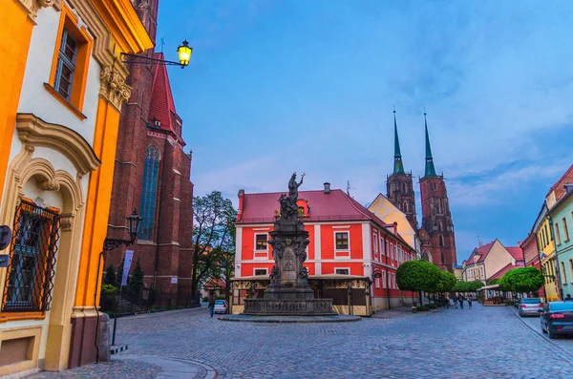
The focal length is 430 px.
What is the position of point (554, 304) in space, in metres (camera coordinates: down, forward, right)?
(4.15, 15.66, 9.71)

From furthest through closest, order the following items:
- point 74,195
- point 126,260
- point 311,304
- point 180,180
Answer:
point 180,180 → point 311,304 → point 126,260 → point 74,195

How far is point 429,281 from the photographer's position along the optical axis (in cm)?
3631

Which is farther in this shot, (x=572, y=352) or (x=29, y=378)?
(x=572, y=352)

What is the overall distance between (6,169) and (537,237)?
163 feet

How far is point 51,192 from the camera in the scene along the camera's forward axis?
336 inches

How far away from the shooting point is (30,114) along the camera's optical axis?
726cm

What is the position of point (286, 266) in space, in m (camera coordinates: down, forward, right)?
(4.55, 25.41, 0.03)

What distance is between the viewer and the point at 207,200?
52.2 metres

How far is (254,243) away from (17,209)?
3050 centimetres

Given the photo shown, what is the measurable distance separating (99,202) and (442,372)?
26.9 feet

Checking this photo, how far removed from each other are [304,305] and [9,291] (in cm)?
1777

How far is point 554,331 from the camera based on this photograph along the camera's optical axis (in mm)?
14812

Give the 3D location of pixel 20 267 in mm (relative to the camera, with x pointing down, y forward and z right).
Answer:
(1403, 7742, -4765)

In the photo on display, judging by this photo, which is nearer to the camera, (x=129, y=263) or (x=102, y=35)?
(x=102, y=35)

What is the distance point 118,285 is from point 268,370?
25.8 m

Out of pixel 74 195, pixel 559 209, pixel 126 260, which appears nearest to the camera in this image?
pixel 74 195

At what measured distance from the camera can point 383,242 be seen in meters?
40.5

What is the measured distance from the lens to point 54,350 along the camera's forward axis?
27.1 ft

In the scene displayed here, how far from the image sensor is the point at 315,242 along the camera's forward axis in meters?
36.6

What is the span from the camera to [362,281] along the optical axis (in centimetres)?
2988

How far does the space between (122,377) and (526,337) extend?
14.3 metres

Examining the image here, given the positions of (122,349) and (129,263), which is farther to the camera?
(129,263)
